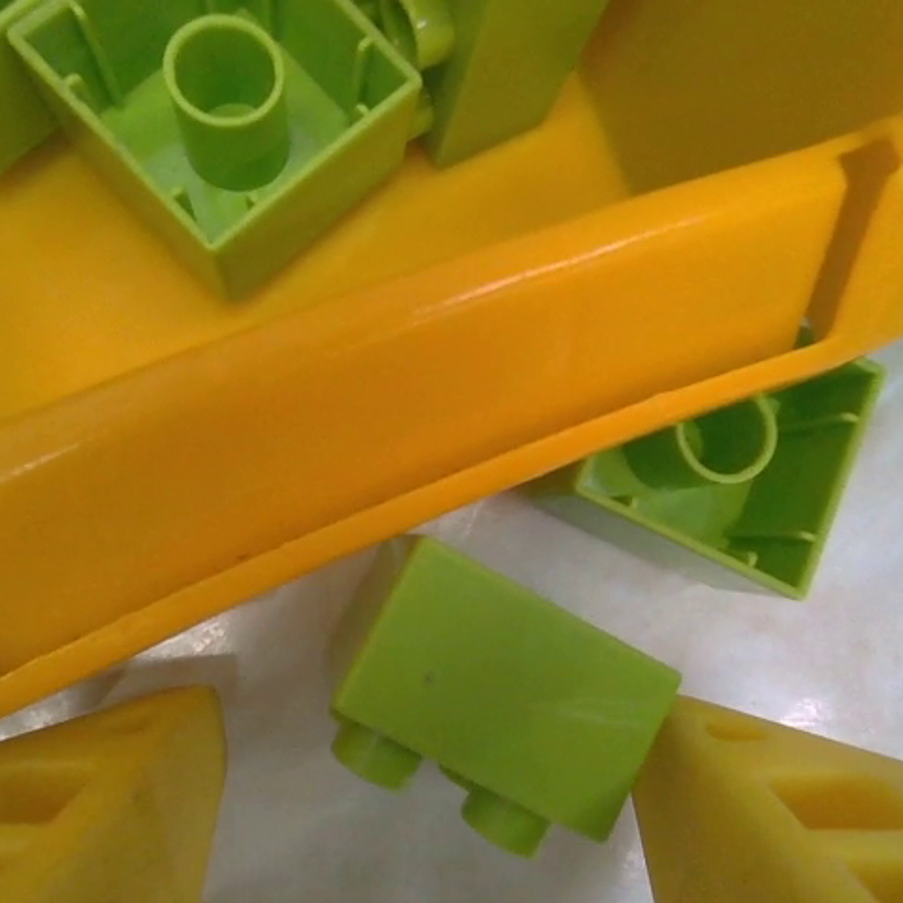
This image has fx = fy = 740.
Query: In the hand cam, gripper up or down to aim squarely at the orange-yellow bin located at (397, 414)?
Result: In this camera frame, the fingers aim at the orange-yellow bin located at (397, 414) once they move up.
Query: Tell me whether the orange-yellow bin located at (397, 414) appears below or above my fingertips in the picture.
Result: In the picture, the orange-yellow bin located at (397, 414) is above the fingertips.
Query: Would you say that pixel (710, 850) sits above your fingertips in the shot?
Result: No.
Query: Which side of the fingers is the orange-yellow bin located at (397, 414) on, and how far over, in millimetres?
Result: Measured sideways from the fingers, the position of the orange-yellow bin located at (397, 414) is 3 mm to the left.
